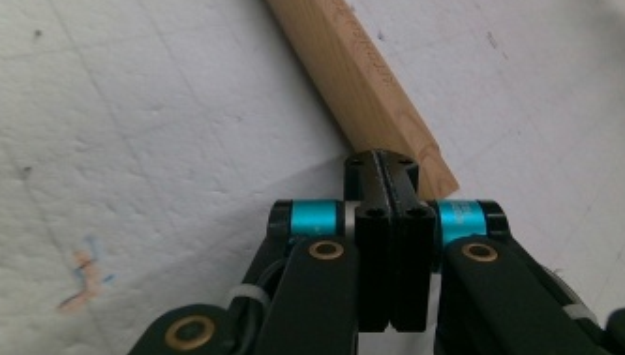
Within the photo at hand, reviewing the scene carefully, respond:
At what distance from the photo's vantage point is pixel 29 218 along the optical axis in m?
0.079

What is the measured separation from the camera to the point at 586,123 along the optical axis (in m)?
0.208

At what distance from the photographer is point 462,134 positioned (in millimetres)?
152

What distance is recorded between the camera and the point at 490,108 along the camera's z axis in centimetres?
16.8

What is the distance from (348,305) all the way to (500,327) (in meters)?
0.020

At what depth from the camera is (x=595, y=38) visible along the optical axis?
266 millimetres

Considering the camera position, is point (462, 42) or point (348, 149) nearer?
point (348, 149)

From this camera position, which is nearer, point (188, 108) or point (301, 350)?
point (301, 350)

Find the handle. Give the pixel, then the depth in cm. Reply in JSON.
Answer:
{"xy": [335, 47], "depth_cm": 10.0}

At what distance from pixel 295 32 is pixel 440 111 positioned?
65mm

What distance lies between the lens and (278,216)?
0.255ft

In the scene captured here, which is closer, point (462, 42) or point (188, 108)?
point (188, 108)

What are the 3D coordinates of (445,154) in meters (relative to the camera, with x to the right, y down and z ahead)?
(0.048, -0.008, 0.142)

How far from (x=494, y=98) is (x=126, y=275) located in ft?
0.511

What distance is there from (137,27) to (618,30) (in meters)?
0.353

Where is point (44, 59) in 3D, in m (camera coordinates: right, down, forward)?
(-0.058, -0.026, 0.091)

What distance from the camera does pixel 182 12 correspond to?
0.113 m

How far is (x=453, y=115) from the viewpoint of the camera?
0.502 feet
